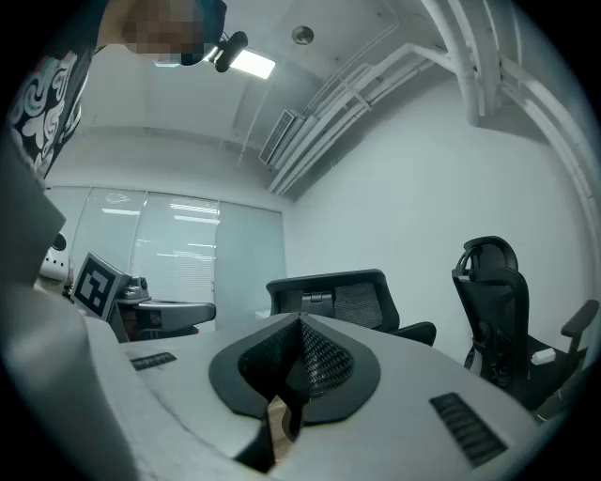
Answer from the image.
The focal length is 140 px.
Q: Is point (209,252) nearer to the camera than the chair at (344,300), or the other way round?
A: The chair at (344,300), I think.
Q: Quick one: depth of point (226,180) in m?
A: That's 2.0 m.
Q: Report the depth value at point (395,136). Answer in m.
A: Point (395,136) sits about 1.2 m away.
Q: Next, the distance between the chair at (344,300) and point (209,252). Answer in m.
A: Estimated: 1.9 m.
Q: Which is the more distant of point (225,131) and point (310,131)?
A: Point (225,131) sits farther back.
